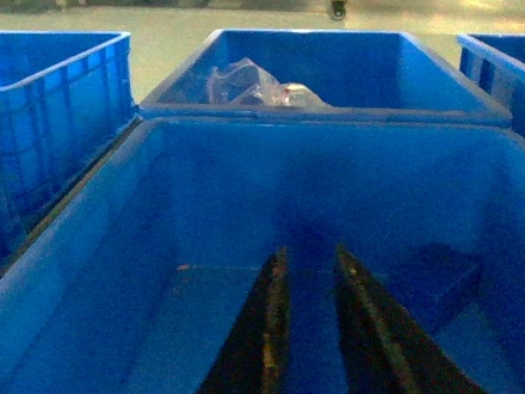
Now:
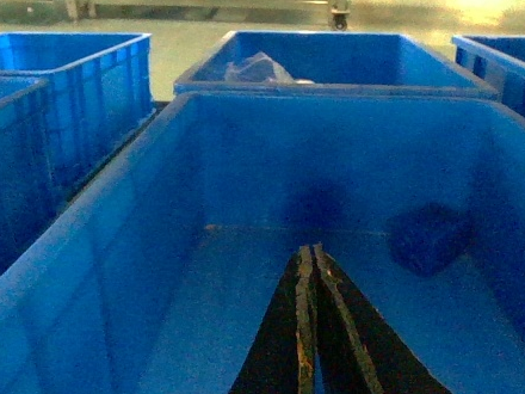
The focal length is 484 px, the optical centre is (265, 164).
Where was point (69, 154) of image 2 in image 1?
[31, 177]
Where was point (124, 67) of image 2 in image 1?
[99, 73]
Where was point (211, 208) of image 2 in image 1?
[185, 246]
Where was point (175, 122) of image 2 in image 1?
[136, 158]
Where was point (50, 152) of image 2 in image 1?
[6, 179]
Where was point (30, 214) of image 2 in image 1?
out of view
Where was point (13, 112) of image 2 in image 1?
out of view
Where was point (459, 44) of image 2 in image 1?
[465, 45]
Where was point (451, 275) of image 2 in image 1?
[457, 332]
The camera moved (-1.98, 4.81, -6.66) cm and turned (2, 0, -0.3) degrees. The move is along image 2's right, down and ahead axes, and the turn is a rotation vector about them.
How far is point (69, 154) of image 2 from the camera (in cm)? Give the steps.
Match in image 1: (31, 177)
Lens distortion: small
With the camera's turn undone = (31, 177) rotated by (-2, 0, 0.3) degrees = (31, 193)
Shift in y = 193 - 154 = 39 px
Pixels from centre = 193 - 164 = 29 px
Depth = (focal length × move down - pixels from centre × move ahead) / shift = (484 × 4.81 - 29 × (-6.66)) / 39 = (2328.04 - (-193.14)) / 39 = 2521.18 / 39 = 64.6 cm
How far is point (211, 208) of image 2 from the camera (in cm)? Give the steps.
Match in image 1: (185, 246)
Lens distortion: small
With the camera's turn undone = (185, 246) rotated by (-2, 0, 0.3) degrees = (184, 263)
Shift in y = 263 - 208 = 55 px
Pixels from centre = 263 - 164 = 99 px
Depth = (focal length × move down - pixels from centre × move ahead) / shift = (484 × 4.81 - 99 × (-6.66)) / 55 = (2328.04 - (-659.34)) / 55 = 2987.38 / 55 = 54.3 cm
